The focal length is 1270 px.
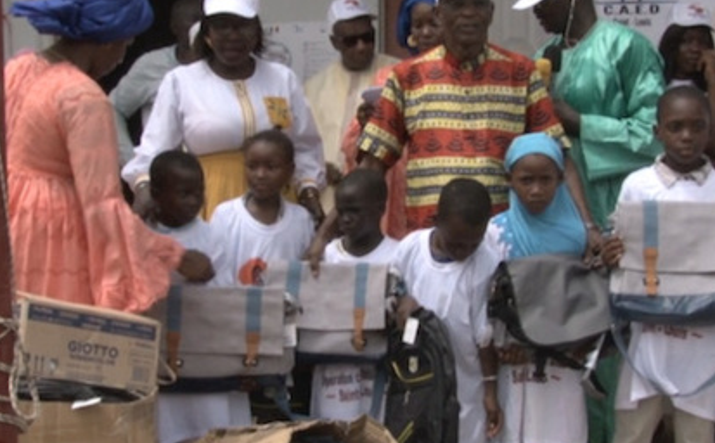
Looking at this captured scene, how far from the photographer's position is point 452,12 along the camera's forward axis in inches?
176

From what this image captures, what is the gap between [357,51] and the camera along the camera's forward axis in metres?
5.78

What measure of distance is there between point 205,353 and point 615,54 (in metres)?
1.90

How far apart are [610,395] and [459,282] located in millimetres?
981

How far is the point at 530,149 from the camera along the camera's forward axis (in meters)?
4.30

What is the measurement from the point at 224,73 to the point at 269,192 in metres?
0.60

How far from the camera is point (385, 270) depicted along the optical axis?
4.24 meters

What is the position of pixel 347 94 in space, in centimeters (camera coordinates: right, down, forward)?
(-5, -58, 582)

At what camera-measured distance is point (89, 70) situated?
152 inches

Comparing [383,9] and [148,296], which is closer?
[148,296]

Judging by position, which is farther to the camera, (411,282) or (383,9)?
(383,9)

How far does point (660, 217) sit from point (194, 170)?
1574 millimetres

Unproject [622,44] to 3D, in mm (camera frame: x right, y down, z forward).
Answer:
(993, -665, 4764)

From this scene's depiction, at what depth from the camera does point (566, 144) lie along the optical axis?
452 centimetres

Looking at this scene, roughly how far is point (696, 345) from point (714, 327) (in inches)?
3.3

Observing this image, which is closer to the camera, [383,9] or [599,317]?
[599,317]

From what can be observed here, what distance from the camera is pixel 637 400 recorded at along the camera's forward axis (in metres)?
4.35

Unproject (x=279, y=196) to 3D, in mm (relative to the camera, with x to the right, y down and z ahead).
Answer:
(-279, -90, 4563)

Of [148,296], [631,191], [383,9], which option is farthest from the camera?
[383,9]

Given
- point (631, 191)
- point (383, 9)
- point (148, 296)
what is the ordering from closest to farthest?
point (148, 296), point (631, 191), point (383, 9)

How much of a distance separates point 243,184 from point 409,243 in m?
0.76

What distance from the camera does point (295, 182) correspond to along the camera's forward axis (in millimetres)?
4856

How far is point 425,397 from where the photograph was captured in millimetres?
4138
